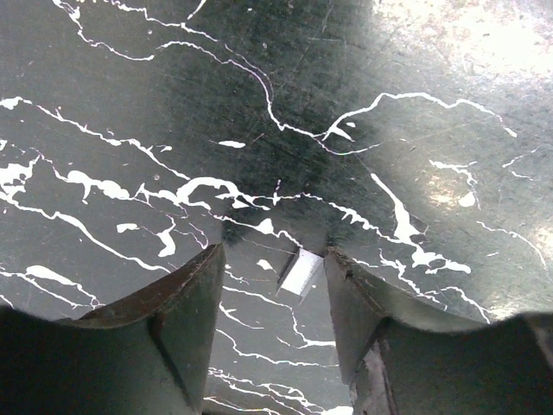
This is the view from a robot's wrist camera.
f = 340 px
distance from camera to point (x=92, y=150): 143 mm.
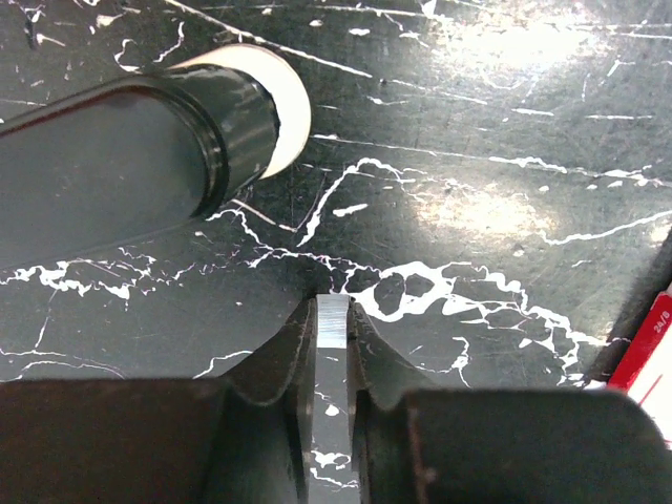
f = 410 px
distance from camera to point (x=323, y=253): 143 mm.
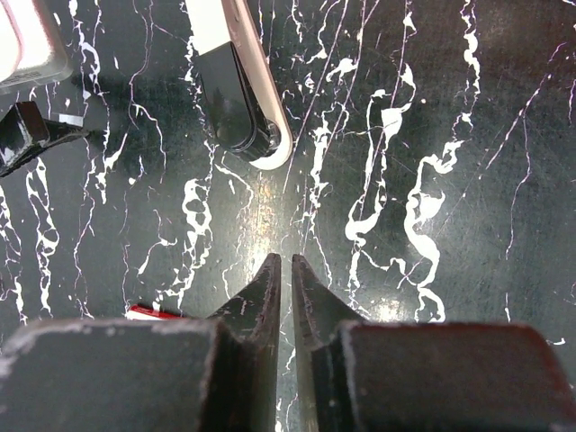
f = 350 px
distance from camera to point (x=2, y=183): 332 mm.
